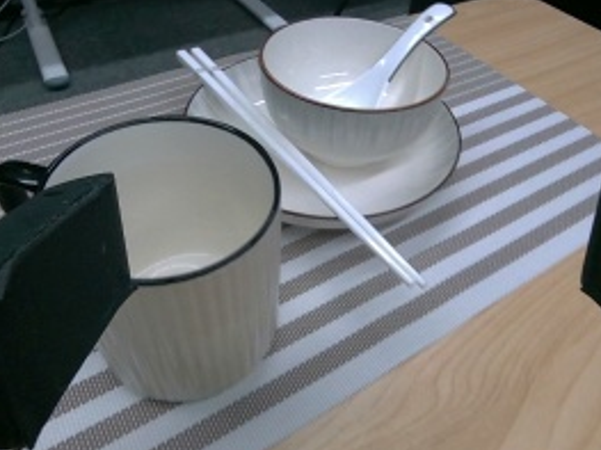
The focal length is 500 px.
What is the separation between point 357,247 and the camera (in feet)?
0.978

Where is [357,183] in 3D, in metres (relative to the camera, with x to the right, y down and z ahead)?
(0.038, -0.027, 0.324)

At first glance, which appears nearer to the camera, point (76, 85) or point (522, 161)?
point (522, 161)

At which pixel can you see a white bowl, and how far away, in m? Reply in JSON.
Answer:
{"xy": [350, 85], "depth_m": 0.323}

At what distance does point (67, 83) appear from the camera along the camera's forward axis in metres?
1.465

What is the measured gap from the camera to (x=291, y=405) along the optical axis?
0.232 m

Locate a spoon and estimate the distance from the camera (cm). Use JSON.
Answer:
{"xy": [391, 55], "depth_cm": 31.8}

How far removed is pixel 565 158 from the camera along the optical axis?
1.212ft

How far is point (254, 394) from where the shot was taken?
23.5 cm

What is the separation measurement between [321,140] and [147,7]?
6.012 ft

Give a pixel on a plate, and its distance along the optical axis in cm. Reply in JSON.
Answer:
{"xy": [412, 172], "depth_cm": 32.5}

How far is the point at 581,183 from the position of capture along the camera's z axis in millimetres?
351

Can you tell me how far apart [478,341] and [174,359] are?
15.6 cm

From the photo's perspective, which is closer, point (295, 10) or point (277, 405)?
point (277, 405)

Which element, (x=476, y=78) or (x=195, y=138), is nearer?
(x=195, y=138)

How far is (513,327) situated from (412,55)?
0.606ft

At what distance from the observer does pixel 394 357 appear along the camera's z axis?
25.1 centimetres

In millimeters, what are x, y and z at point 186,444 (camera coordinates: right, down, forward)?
(-49, 94, 219)

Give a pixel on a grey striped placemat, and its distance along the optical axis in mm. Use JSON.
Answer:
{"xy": [483, 234], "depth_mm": 311}

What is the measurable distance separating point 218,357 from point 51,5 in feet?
6.592

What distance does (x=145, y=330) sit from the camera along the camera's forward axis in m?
0.178
